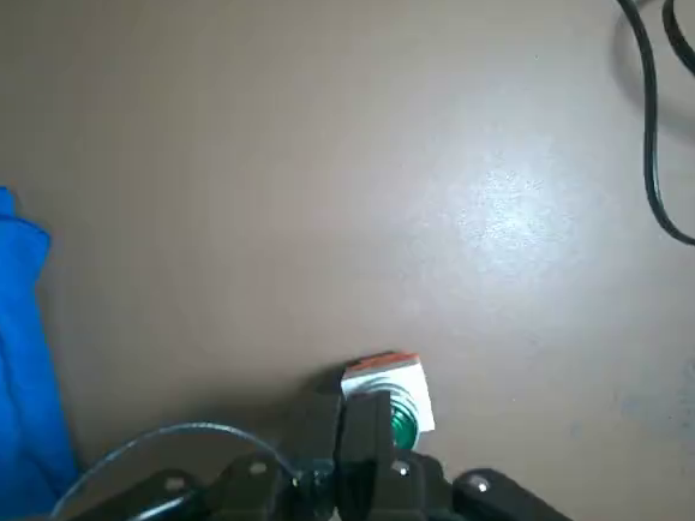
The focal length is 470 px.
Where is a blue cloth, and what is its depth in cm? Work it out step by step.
Position in the image: (30, 463)
Opposite edges: (31, 223), (31, 514)
Size in the image = 514 − 223 = 291 px
Actual size ≈ 15.3 cm
Distance from the camera = focal length × actual size / size in the image = 470 × 15.3 / 291 = 24.7 cm
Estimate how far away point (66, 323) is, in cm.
25.3
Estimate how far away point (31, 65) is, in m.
0.239
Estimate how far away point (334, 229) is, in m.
0.243
